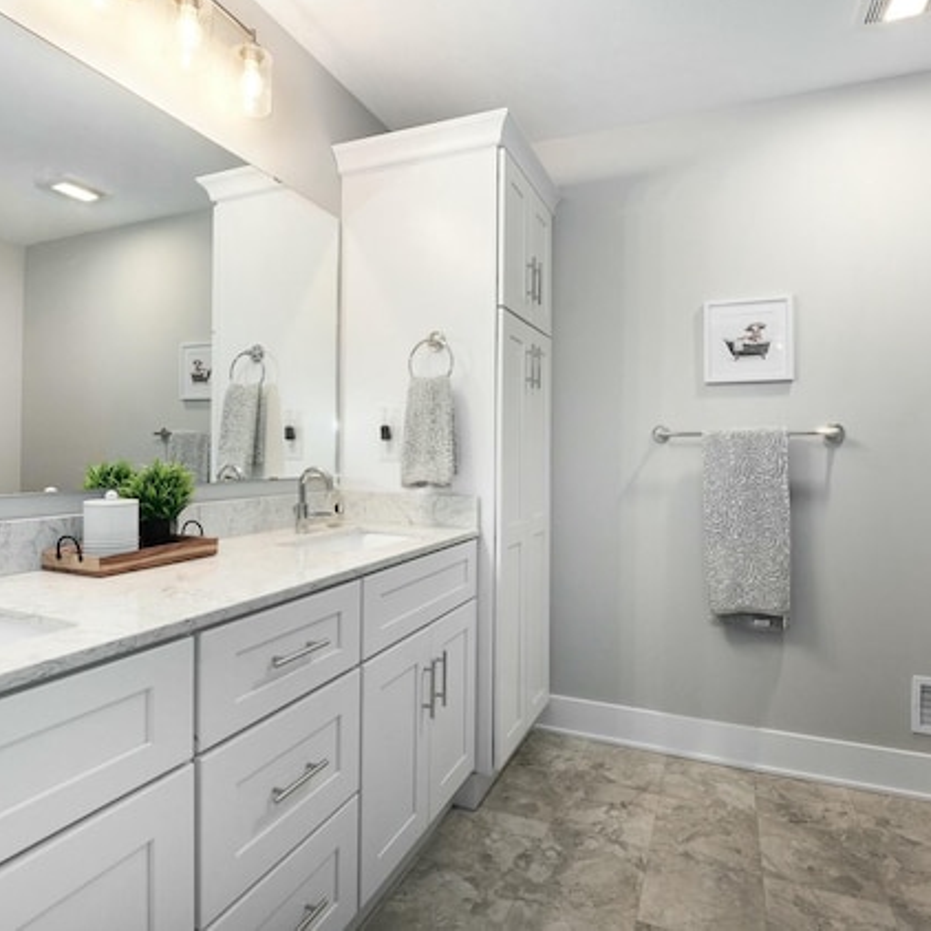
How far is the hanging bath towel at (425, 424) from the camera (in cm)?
201.0
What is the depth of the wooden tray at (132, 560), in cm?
131.0
